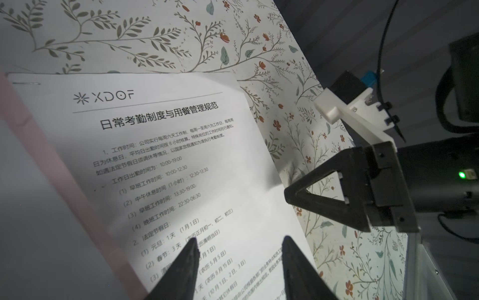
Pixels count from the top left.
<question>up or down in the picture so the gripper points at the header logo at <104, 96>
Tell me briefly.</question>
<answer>The answer is up.</answer>
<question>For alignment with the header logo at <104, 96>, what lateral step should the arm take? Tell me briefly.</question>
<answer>Roughly 12.0 centimetres left for the header logo at <104, 96>.</answer>
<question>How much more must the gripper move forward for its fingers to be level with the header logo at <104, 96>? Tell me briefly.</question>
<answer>I'd say 9.4 centimetres.</answer>
